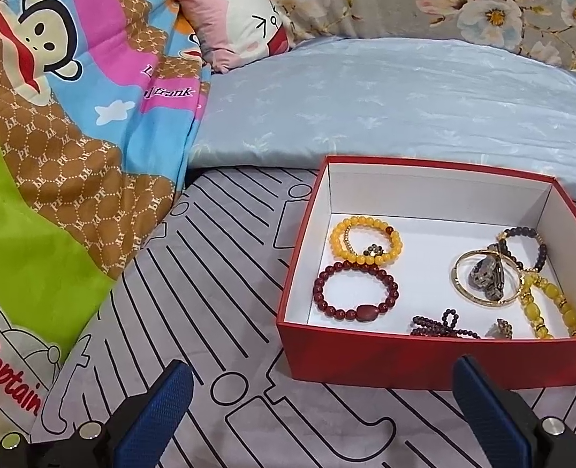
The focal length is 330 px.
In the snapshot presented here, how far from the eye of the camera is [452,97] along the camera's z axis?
49.6 centimetres

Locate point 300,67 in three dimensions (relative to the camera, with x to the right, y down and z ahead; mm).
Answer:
(22, -394, 709)

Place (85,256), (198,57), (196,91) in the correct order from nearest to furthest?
(85,256)
(196,91)
(198,57)

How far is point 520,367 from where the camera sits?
14.2 centimetres

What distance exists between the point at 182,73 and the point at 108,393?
0.572m

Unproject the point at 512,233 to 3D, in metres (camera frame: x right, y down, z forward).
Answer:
(0.218, -0.005, 0.269)

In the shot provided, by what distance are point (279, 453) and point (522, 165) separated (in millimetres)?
378

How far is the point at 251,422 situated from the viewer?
181 mm

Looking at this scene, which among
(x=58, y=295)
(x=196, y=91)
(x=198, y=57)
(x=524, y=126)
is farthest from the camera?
(x=198, y=57)

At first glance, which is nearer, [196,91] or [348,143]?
[348,143]

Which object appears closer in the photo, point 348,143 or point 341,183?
point 341,183

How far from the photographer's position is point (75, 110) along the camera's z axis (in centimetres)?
36.4

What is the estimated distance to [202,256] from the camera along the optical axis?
30.4 centimetres

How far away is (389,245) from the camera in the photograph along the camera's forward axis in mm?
284

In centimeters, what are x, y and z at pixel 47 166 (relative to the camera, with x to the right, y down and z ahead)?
(-27.8, -8.4, 29.9)

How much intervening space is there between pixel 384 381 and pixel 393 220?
0.562 ft

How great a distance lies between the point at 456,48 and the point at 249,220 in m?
0.921

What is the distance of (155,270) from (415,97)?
0.475m

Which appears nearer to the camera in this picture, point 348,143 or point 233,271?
point 233,271

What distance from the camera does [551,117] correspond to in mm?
443

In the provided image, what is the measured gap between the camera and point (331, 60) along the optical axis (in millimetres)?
747

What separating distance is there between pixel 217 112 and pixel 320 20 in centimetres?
69.7

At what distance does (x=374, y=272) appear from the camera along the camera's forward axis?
25.7 centimetres
